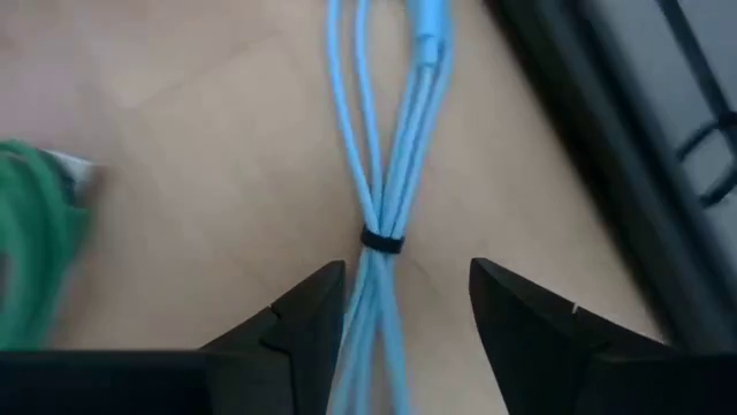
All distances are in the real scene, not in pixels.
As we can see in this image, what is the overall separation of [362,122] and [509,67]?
51 millimetres

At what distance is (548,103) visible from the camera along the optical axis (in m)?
0.12

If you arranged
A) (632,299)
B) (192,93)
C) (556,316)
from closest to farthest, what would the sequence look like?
1. (556,316)
2. (192,93)
3. (632,299)

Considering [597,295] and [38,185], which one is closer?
[38,185]

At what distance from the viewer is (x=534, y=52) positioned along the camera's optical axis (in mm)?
117

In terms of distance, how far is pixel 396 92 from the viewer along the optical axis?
113 mm

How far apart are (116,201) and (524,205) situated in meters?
0.12

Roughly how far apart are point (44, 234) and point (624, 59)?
15.8 cm

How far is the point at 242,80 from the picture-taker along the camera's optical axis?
106 millimetres

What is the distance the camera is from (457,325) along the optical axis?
115 millimetres

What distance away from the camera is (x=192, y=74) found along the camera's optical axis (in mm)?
104

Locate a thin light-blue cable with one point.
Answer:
(380, 173)

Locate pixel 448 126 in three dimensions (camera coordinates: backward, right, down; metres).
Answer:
(-0.115, 0.024, -0.025)

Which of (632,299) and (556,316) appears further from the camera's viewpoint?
(632,299)

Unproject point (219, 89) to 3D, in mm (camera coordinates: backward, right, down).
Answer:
(-105, -43, -34)

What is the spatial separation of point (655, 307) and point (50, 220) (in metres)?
0.18

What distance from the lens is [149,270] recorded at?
0.10 m

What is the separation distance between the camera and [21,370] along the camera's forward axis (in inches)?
1.38
